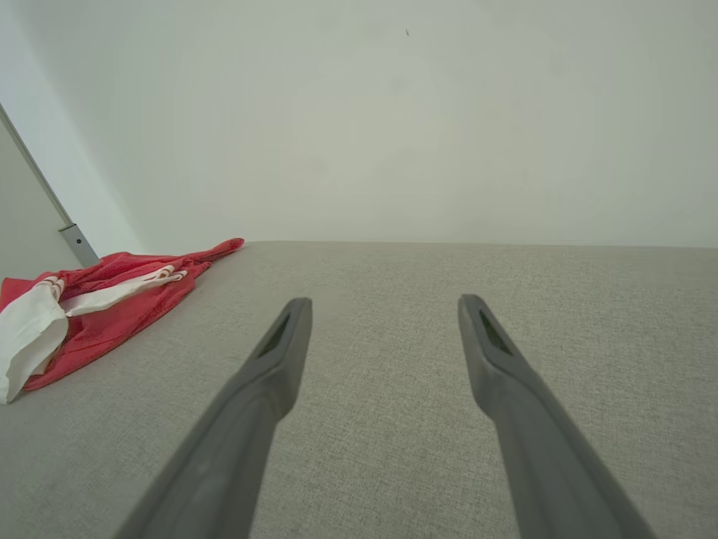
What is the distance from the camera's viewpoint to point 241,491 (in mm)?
63

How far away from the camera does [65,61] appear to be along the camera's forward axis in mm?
946

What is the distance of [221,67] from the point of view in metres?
0.724

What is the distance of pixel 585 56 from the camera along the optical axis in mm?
438

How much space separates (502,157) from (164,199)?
847 millimetres

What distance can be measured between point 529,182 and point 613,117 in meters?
0.130

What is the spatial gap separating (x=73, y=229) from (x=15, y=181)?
0.165 metres

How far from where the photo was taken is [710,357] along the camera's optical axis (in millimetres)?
195

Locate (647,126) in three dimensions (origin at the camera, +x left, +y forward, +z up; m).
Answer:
(-0.365, 0.432, 0.184)

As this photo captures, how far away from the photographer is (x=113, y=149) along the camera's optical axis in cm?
100.9

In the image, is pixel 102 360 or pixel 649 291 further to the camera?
pixel 102 360

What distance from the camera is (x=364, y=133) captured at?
25.13 inches

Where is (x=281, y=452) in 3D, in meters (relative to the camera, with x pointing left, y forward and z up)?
(0.049, 0.229, -0.116)

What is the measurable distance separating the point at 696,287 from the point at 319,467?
31.2 centimetres

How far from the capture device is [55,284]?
0.410 metres

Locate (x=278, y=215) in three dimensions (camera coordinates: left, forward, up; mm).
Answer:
(171, 825, 116)

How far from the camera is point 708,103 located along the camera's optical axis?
0.390 metres

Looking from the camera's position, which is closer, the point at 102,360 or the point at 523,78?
the point at 102,360

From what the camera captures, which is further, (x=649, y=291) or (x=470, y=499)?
(x=649, y=291)

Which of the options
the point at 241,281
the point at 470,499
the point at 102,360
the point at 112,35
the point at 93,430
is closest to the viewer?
the point at 470,499

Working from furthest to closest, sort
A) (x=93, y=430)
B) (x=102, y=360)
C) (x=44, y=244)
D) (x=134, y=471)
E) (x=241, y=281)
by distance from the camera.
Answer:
(x=44, y=244) > (x=241, y=281) > (x=102, y=360) > (x=93, y=430) > (x=134, y=471)

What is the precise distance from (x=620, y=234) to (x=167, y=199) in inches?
39.60

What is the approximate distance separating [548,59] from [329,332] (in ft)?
1.455
